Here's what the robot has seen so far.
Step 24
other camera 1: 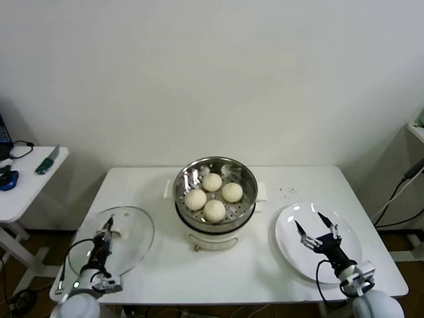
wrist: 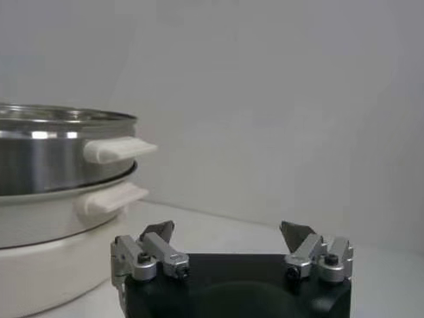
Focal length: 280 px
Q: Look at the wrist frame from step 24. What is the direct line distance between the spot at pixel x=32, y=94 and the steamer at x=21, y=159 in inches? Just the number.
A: 24.2
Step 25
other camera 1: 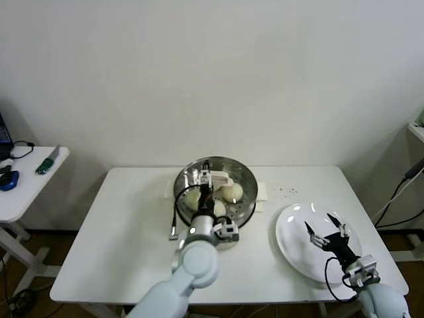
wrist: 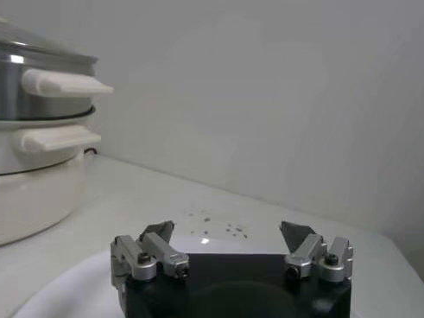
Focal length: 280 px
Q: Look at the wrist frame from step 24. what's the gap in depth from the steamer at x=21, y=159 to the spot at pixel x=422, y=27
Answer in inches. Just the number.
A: 8.6
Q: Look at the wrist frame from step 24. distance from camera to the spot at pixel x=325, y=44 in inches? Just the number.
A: 21.2
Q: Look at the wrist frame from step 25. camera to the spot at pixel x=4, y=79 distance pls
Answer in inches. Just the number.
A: 10.3
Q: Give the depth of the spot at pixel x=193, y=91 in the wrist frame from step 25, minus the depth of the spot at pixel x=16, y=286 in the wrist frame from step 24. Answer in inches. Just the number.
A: 11.7
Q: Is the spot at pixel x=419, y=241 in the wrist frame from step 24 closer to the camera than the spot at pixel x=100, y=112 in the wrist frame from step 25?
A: yes
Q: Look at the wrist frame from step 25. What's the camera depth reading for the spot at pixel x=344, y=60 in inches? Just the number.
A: 20.1
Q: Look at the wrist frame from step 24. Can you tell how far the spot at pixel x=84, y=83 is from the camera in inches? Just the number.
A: 28.2
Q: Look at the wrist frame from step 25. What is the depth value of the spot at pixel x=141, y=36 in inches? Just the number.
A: 23.6
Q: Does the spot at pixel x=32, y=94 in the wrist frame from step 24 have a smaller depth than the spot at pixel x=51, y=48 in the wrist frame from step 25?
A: no
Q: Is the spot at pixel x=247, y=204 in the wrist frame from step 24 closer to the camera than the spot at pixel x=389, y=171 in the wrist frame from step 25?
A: no
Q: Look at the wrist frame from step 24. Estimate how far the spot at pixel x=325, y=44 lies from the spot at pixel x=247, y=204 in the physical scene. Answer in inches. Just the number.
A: 14.3
